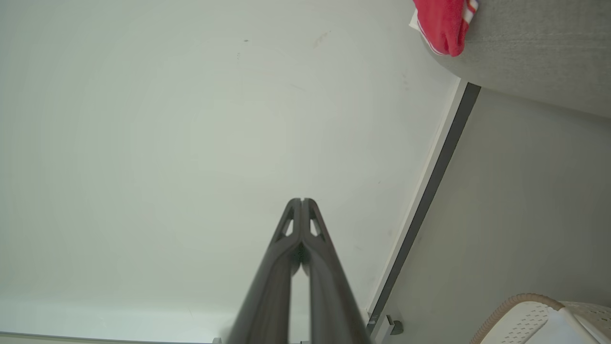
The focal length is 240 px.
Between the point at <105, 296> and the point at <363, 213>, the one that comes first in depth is the point at <363, 213>.
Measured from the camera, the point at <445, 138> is 64 centimeters away.
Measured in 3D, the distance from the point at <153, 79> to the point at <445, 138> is 76 centimeters.
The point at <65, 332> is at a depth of 103 centimeters.
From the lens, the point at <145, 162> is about 63 centimeters away.
